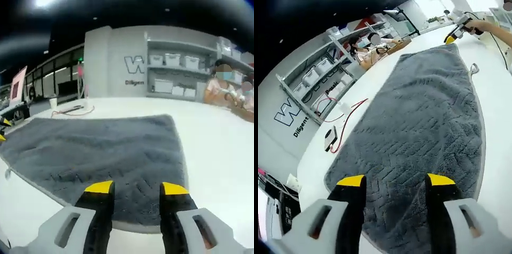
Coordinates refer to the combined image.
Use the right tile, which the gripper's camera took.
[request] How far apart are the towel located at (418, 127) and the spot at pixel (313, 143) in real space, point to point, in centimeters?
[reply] 80cm
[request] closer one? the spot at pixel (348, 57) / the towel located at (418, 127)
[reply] the towel located at (418, 127)
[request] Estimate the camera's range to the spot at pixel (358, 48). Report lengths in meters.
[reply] 1.31m
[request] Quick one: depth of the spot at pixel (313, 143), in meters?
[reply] 0.71m
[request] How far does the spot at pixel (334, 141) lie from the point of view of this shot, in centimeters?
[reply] 41cm
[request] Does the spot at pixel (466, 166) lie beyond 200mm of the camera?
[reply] no
